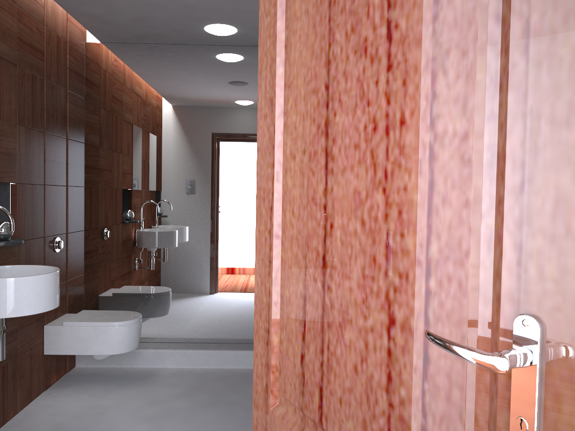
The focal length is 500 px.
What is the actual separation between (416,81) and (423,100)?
3 cm

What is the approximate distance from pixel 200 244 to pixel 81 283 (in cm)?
89

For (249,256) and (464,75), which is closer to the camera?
(464,75)

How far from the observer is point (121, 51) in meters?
3.60

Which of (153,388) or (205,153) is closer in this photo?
(153,388)

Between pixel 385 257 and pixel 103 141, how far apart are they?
133 inches

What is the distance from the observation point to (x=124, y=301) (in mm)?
3669

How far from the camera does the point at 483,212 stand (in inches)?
19.4

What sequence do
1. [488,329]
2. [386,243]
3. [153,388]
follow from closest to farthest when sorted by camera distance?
[488,329], [386,243], [153,388]

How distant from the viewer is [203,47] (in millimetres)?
3614

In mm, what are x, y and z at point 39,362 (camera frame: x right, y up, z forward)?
(-1491, -883, 2996)

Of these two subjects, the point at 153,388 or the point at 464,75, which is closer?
the point at 464,75

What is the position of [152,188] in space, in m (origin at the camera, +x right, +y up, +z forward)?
(-0.99, 0.20, 3.64)

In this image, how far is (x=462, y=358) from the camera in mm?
438

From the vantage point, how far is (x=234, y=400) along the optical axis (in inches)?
118

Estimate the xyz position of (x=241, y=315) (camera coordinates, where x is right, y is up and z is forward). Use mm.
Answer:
(-340, -739, 3694)

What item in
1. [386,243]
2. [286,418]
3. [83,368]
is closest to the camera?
[386,243]

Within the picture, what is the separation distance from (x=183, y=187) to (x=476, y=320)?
10.8 feet

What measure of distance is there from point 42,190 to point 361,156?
2.81 m

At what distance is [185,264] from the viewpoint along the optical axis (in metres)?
3.67

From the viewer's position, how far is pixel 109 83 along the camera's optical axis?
3607mm

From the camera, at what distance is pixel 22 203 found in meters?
2.76

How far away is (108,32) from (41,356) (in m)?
2.15
